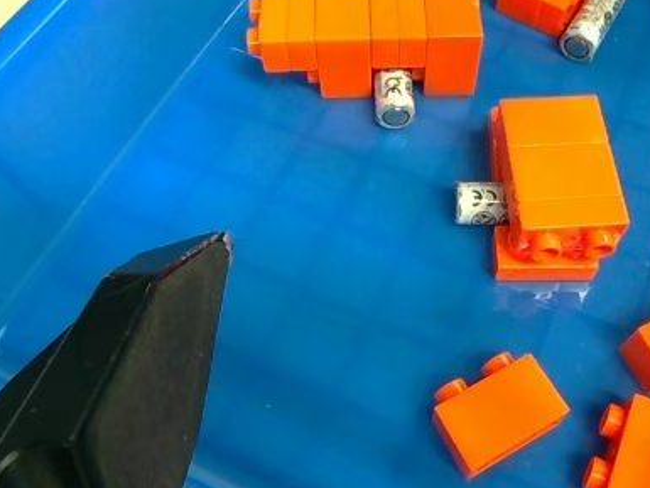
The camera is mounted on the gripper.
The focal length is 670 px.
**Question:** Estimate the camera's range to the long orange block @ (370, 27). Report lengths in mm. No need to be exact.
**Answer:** 207 mm.

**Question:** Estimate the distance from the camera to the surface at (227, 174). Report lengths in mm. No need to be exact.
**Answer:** 219 mm.

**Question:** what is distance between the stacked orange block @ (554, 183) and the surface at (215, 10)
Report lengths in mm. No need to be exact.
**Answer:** 139 mm.

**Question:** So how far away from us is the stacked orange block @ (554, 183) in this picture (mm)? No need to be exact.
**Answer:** 176 mm.

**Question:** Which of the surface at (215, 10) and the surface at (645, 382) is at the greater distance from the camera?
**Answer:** The surface at (215, 10).

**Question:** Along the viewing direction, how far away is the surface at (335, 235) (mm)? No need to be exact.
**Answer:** 205 mm.

